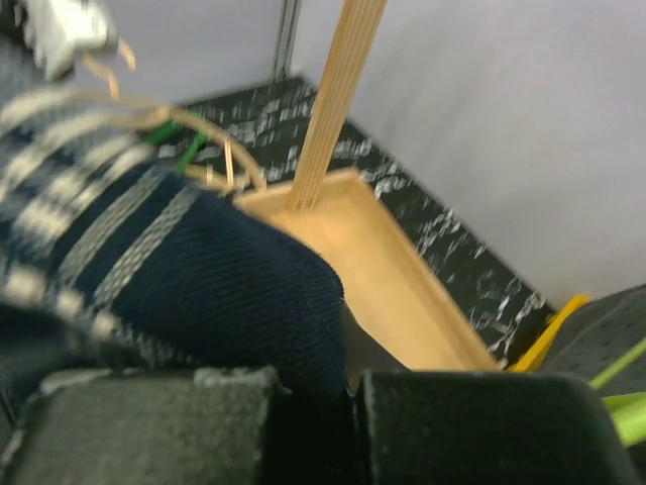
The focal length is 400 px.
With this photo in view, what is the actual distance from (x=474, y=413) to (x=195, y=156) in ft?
2.456

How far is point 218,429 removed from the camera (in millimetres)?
31

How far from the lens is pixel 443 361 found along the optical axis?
0.593 meters

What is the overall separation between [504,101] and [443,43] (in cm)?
14.3

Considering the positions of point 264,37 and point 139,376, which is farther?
point 264,37

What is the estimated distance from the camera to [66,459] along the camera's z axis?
0.098 ft

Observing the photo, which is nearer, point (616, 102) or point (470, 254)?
point (616, 102)

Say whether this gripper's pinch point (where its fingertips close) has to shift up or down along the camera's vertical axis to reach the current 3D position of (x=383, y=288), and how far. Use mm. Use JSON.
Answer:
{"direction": "down", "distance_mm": 48}

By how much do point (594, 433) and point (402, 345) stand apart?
584mm

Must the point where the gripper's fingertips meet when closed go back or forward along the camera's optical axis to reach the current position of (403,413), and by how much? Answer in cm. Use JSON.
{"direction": "back", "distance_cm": 11.8}

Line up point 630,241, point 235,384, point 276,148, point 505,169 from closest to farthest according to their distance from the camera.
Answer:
point 235,384 < point 630,241 < point 505,169 < point 276,148

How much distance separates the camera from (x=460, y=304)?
67.4 centimetres

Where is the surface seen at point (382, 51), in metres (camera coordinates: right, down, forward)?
(0.106, -0.376, 0.756)

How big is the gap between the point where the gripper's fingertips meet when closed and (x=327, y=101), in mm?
406

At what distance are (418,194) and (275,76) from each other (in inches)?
18.10

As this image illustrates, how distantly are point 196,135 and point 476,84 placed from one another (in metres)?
0.508

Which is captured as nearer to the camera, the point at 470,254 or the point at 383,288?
the point at 383,288

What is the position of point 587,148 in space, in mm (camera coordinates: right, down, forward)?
(382, -144, 572)

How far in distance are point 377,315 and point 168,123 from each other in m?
0.523

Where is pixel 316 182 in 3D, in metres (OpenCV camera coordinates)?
(-0.017, -0.103, 0.636)

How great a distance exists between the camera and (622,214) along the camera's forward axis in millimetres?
576

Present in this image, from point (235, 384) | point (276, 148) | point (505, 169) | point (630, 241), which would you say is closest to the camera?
point (235, 384)

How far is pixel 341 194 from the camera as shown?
733 mm

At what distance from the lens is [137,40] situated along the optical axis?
2.288ft

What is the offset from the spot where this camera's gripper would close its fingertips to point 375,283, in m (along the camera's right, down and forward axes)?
(0.082, 0.040, 0.497)

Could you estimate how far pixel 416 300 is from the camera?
64.4cm

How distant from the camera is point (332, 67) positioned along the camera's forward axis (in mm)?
464
